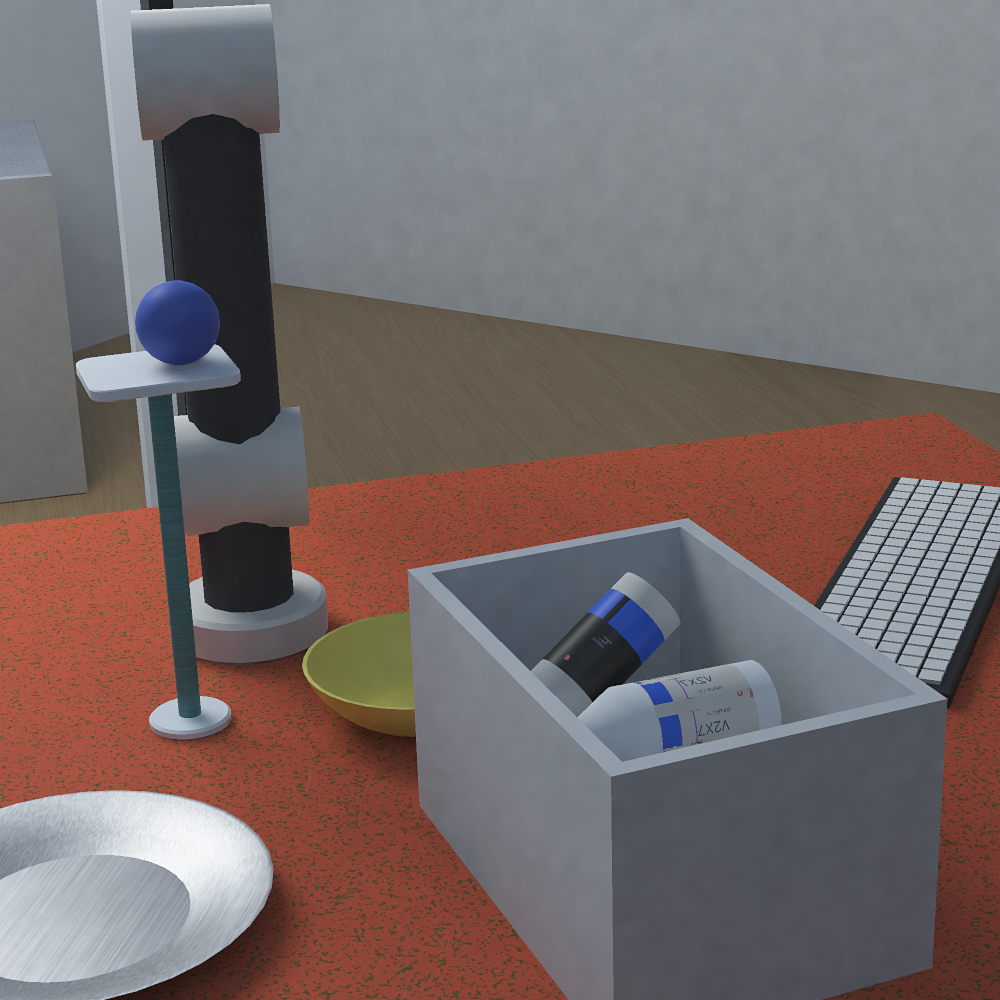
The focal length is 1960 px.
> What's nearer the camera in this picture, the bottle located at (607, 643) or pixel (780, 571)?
The bottle located at (607, 643).
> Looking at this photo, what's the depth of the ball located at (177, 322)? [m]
Approximately 1.30 metres.
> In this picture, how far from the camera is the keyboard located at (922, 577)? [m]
Approximately 1.60 metres.
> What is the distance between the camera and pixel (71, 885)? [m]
Approximately 1.22 metres.
